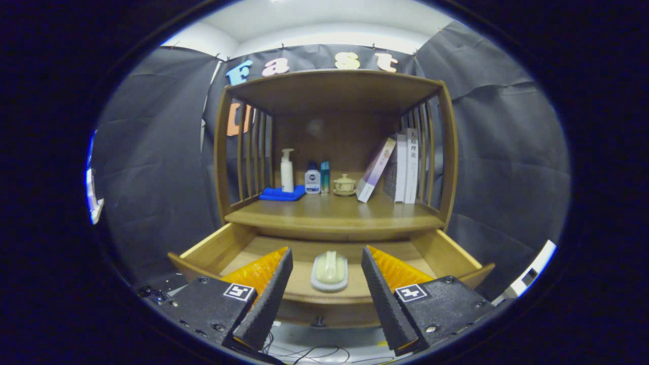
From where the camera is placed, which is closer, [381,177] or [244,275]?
[244,275]

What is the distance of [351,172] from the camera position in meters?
0.646

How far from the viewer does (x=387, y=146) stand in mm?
465

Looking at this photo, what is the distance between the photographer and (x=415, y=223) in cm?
31.4

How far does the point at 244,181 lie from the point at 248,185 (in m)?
0.021

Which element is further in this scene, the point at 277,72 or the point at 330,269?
the point at 277,72

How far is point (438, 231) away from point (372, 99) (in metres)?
0.455

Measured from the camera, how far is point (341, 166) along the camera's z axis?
0.645 meters

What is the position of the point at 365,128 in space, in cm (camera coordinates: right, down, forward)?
(14.5, -26.3, 60.9)

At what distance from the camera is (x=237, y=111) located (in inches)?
36.18

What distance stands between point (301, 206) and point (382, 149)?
1.020ft

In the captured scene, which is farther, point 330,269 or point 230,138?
point 230,138

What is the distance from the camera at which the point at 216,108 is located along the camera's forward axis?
91.4 cm

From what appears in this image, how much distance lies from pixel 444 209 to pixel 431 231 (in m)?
0.068

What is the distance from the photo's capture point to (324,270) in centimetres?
26.9

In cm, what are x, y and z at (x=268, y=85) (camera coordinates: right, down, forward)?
(-15.7, -29.5, 32.2)

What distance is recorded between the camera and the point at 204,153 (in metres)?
0.965
